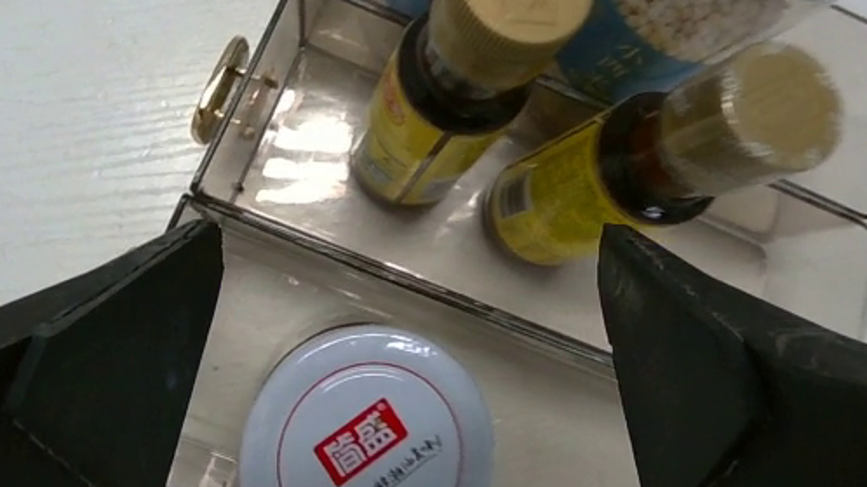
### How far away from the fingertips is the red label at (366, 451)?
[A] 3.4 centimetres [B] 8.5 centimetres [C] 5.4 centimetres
[C]

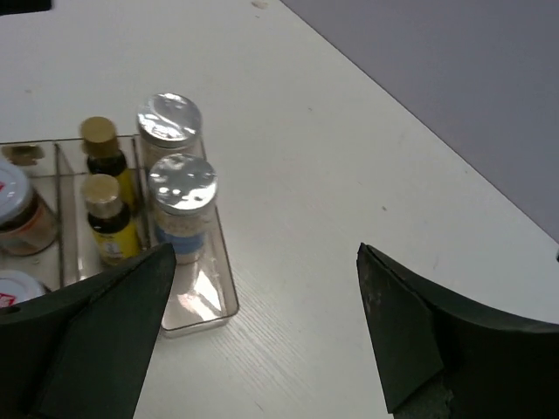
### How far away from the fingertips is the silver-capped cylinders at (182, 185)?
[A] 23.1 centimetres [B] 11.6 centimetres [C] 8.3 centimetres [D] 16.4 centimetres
[D]

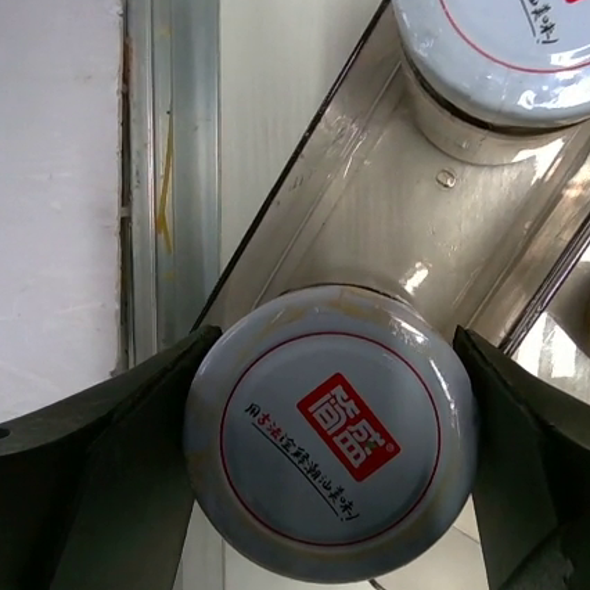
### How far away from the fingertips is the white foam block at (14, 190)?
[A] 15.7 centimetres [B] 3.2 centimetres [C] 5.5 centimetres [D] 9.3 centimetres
[A]

